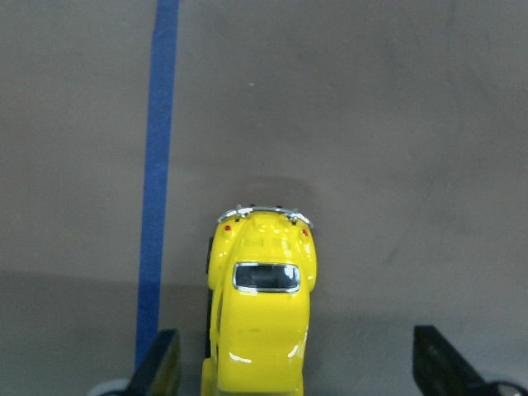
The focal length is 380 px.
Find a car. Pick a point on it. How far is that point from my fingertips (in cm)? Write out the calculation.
Where the fingertips would meet: pixel (294, 337), depth ~ 16.0 cm
Car: pixel (262, 256), depth ~ 14.7 cm
Ahead = object depth - fingertip depth = 14.7 - 16.0 = -1.3 cm
Right of the fingertips ~ -1.3 cm
Down from the fingertips ~ -3.6 cm
Distance = sqrt(ahead**2 + right**2 + down**2) = sqrt((-1.3)**2 + (-1.3)**2 + (-3.6)**2) = 4.0 cm
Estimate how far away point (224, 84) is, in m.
0.16
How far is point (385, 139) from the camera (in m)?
0.17
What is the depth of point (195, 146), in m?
0.17
